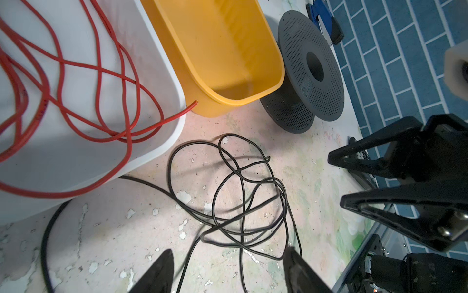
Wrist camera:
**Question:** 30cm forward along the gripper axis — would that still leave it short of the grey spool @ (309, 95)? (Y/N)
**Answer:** N

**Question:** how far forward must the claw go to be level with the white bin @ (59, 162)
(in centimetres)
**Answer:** 6.8

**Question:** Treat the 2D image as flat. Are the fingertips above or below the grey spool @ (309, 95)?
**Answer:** below

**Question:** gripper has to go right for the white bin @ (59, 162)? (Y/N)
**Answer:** N

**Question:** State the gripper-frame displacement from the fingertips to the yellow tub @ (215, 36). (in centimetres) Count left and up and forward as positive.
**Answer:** [1.7, 13.8, 26.9]

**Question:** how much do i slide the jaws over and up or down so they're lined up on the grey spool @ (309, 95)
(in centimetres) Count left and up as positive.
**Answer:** [-13.9, 5.6]

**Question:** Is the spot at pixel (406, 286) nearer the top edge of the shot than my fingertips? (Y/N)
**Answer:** N

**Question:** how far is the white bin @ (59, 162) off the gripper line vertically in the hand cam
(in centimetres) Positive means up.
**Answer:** 2.3

